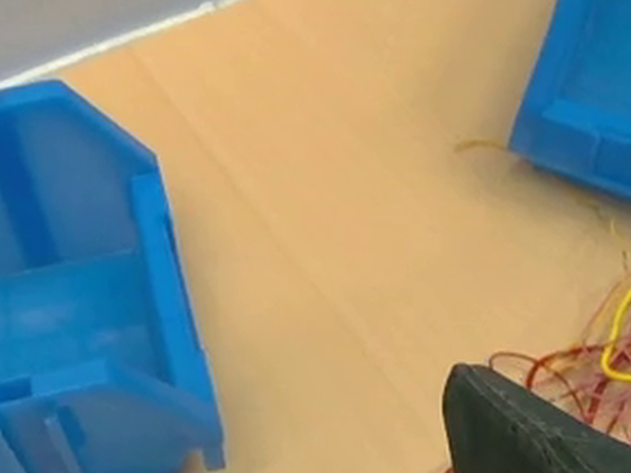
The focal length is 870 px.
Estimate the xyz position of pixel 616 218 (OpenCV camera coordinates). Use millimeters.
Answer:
(156, -9, 468)

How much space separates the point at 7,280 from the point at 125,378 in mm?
171

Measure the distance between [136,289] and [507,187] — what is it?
20.5 centimetres

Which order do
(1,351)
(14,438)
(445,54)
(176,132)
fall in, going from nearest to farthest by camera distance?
1. (14,438)
2. (1,351)
3. (176,132)
4. (445,54)

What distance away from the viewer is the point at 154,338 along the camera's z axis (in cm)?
41.2

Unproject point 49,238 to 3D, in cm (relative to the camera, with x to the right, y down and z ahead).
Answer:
(-13.1, 0.1, 42.1)

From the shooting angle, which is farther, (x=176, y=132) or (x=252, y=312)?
(x=176, y=132)

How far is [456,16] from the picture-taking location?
56.8 centimetres

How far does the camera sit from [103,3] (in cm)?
53.5

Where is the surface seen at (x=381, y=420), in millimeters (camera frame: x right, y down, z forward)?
(29, 83, 392)

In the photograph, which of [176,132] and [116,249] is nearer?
[116,249]

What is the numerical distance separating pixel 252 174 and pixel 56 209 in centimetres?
11.7

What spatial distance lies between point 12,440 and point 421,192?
0.865 ft

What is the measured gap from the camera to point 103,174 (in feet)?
1.317

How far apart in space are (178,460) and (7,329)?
120 mm

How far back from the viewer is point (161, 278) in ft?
1.218

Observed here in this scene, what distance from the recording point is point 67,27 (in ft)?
1.745

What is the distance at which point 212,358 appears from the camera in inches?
16.10

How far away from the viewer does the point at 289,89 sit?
52.4 cm

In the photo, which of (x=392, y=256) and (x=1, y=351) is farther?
(x=392, y=256)

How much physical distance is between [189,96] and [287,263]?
0.136 meters

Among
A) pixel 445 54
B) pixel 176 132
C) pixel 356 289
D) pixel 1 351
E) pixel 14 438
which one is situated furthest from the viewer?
pixel 445 54

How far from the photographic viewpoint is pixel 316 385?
1.320 ft
